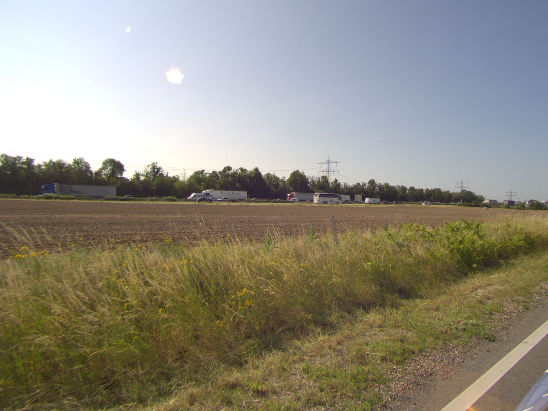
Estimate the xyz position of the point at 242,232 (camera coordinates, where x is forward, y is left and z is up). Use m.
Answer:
(13.78, 1.25, -1.03)

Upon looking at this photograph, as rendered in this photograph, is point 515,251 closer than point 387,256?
No

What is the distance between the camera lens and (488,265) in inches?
358

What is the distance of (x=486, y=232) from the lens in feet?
37.2

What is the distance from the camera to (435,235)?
9.99 meters

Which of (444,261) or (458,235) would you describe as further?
(458,235)

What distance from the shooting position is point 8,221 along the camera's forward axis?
1542 centimetres

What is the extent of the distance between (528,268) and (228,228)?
1057cm

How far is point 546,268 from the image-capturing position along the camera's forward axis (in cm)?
813

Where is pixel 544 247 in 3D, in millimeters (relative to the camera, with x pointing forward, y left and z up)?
(12623, -10092, -1516)

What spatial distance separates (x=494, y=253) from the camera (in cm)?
990

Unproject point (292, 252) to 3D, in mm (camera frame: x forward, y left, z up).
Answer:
(6641, -361, -879)

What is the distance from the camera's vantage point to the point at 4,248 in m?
8.24

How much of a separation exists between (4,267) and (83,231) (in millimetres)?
8225

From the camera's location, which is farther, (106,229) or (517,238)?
(106,229)

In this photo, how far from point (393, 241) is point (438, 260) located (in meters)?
1.20

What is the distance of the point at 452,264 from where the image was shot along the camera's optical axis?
26.3 feet

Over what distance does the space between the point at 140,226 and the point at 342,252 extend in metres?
10.3

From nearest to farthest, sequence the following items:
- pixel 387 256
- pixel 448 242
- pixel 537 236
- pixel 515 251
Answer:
pixel 387 256, pixel 448 242, pixel 515 251, pixel 537 236

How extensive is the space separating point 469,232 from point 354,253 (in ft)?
16.2

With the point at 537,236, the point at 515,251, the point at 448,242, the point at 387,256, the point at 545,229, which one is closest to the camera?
the point at 387,256

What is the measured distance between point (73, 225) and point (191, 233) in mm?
5095

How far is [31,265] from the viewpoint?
175 inches
